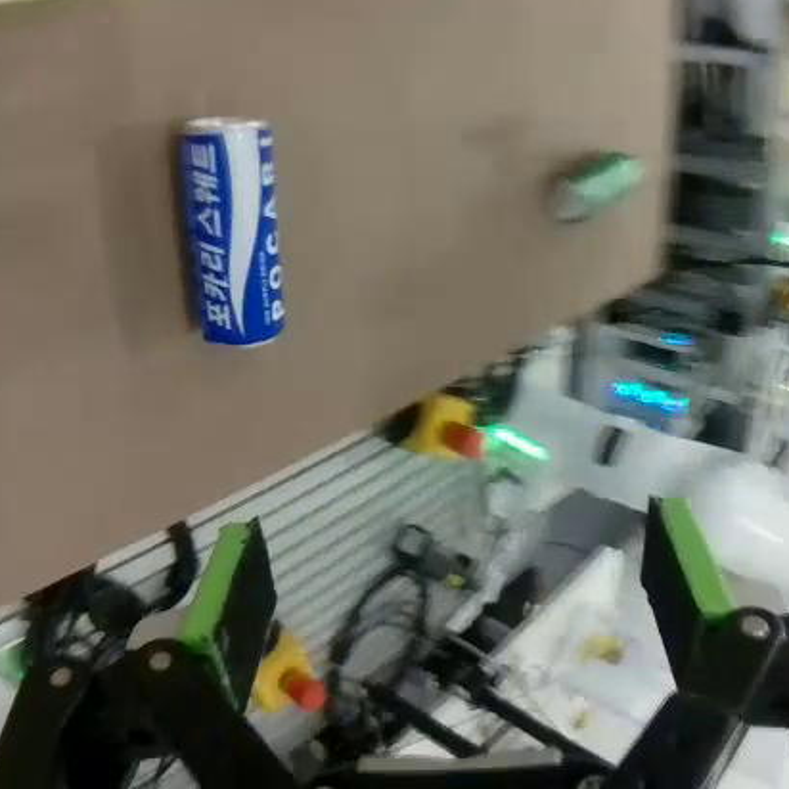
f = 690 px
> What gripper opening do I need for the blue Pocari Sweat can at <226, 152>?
5.0 cm
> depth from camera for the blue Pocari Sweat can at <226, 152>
About 36.0 cm from the camera.
